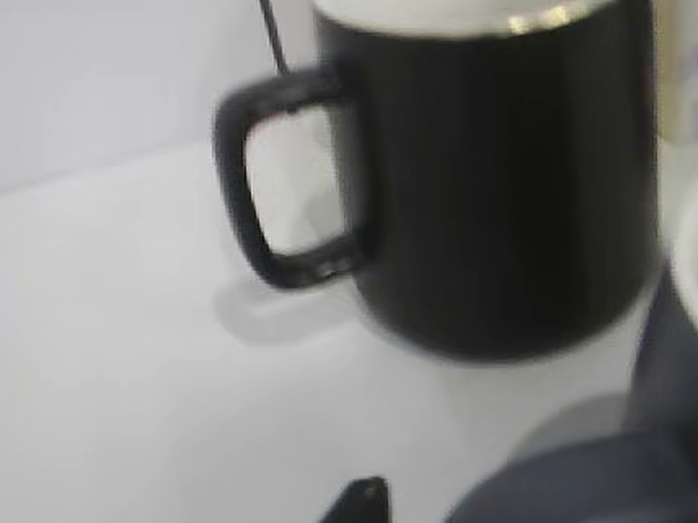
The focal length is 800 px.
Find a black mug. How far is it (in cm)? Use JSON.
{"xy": [485, 88], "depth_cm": 16.6}
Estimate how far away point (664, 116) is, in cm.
28.9
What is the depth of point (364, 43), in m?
0.170
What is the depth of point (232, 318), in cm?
23.6
